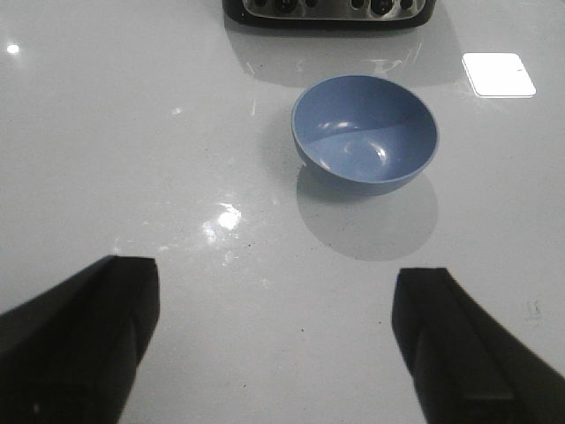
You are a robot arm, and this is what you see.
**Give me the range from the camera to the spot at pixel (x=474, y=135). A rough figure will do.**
~47 cm

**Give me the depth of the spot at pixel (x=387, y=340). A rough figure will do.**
~34 cm

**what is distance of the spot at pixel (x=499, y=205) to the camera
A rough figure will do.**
~42 cm

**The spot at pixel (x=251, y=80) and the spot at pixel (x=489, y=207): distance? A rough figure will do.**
~29 cm

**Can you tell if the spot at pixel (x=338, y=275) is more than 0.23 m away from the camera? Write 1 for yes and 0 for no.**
1

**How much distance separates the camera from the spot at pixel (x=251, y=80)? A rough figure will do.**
~51 cm

